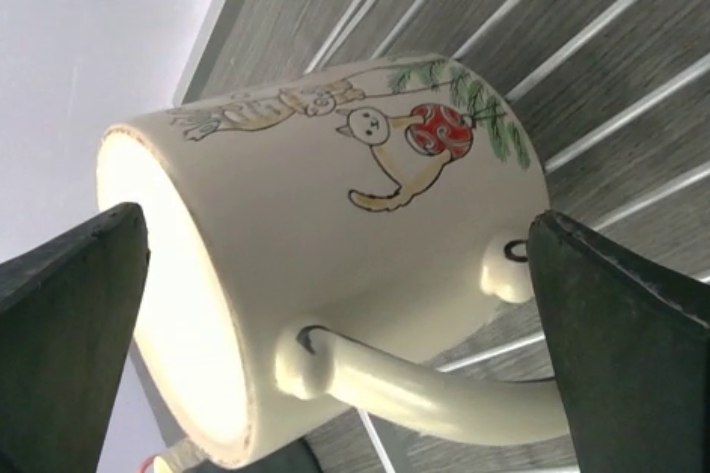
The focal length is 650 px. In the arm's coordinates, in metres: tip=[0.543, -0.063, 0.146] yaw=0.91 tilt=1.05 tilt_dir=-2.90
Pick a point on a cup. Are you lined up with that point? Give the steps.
Cup: pixel (336, 189)
Where the gripper would land if lowered straight down: (499, 173)
Gap right in the picture: about -0.013 m
Gap up in the picture: about 0.002 m
Picture right, in the arm's axes = (cos(yaw), sin(yaw)) = (cos(0.91), sin(0.91)) = (0.614, 0.790)
Picture up, in the arm's axes = (-sin(yaw), cos(yaw)) = (-0.790, 0.614)
Move = gap right * picture right + gap up * picture up = -0.013 * (0.614, 0.790) + 0.002 * (-0.790, 0.614) = (-0.010, -0.009) m
Goal = tip + move = (0.543, -0.063) + (-0.010, -0.009) = (0.533, -0.072) m
Distance to move = sqrt((-0.010)^2 + (-0.009)^2) = 0.013 m
Lined up (within 0.02 m)? 0.013 < 0.02, so yes
